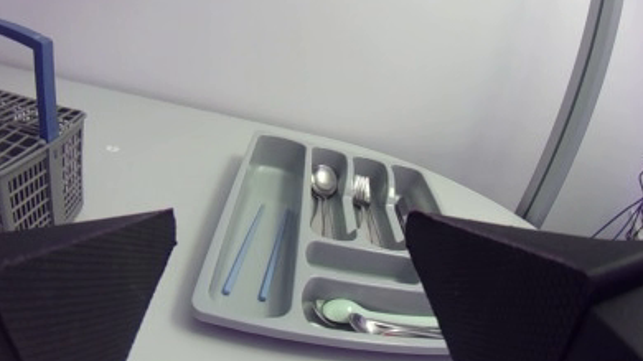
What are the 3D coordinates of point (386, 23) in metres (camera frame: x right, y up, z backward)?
(0.140, 0.322, -0.725)

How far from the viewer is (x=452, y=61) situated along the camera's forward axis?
773 millimetres

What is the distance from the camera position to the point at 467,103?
0.82m

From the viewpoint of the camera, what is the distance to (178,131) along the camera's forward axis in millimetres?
637

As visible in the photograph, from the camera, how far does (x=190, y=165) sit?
1.789ft

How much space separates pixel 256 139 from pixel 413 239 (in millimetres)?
470

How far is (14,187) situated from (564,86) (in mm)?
1097

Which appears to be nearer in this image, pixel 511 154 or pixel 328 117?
pixel 328 117

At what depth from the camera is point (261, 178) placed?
22.31 inches

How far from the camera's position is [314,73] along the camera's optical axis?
763 mm

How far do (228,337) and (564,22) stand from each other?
38.35 inches

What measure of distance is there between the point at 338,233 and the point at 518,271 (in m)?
0.42

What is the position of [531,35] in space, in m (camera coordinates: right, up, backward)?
(0.517, 0.327, -0.754)

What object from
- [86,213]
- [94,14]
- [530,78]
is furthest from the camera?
[530,78]

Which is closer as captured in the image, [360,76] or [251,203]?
[251,203]

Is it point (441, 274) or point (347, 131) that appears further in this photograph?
point (347, 131)

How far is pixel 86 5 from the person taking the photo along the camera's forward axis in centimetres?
64.2

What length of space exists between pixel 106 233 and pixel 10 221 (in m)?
0.26

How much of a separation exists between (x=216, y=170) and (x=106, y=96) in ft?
1.17

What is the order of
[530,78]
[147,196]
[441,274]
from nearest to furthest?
[441,274]
[147,196]
[530,78]

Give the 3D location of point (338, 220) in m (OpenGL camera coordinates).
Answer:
(0.023, -0.053, -0.502)

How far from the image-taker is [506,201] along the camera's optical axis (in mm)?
962

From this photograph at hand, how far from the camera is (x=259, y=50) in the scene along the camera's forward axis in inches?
28.79
